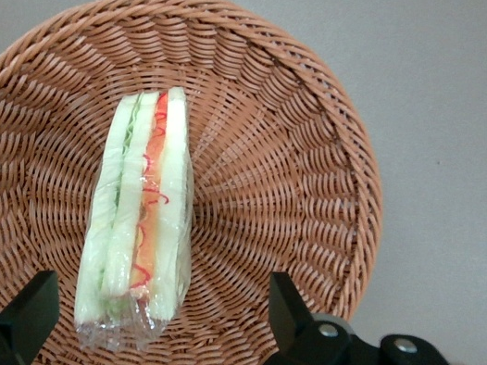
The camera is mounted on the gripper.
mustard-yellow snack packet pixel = not in this picture
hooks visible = false
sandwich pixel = x=141, y=223
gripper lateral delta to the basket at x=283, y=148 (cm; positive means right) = +8.1
